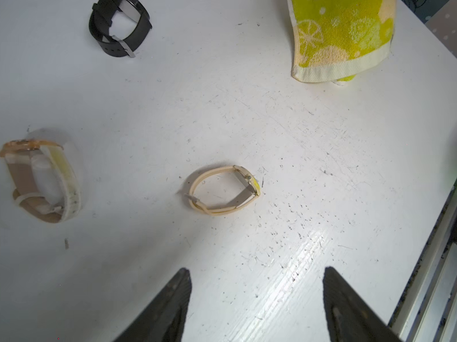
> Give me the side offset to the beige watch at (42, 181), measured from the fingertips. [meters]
For the beige watch at (42, 181): 0.189 m left.
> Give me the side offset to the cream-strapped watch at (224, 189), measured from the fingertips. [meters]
For the cream-strapped watch at (224, 189): 0.035 m left.
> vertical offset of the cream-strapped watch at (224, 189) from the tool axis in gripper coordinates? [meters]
The gripper should go 0.030 m down.
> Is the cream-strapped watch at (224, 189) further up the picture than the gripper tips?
Yes.
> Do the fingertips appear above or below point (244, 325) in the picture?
In the picture, the fingertips are above point (244, 325).
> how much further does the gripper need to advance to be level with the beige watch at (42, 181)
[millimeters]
85 mm forward.
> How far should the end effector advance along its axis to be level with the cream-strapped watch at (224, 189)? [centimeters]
11.8 cm more.
